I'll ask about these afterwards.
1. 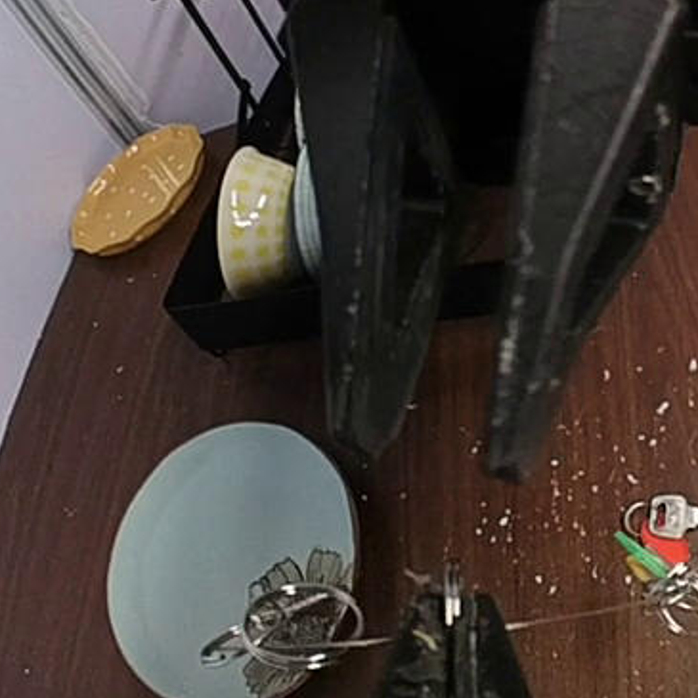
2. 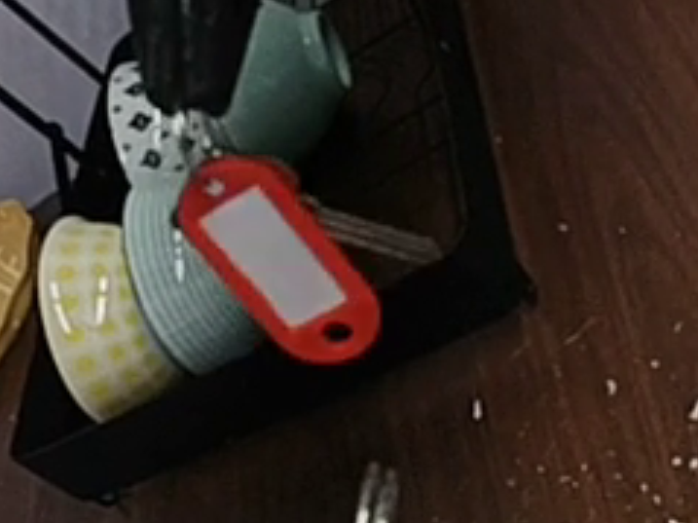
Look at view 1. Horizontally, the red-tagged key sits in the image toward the right.
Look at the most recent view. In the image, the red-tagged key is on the left.
